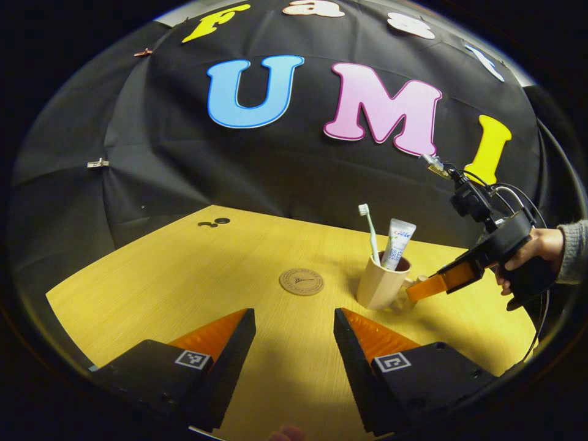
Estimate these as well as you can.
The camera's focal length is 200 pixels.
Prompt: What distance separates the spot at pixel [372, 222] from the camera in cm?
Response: about 64 centimeters

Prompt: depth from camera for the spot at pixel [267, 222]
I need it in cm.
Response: about 68 centimeters

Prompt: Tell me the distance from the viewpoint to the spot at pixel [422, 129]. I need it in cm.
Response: about 43 centimeters

